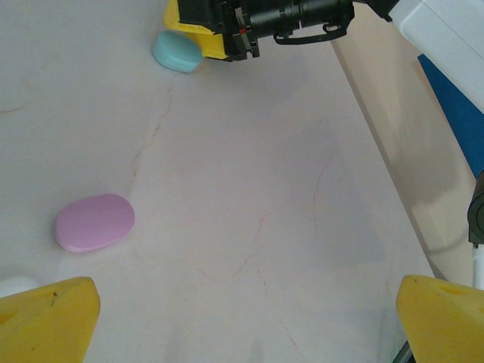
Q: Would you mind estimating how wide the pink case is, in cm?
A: 4.2 cm
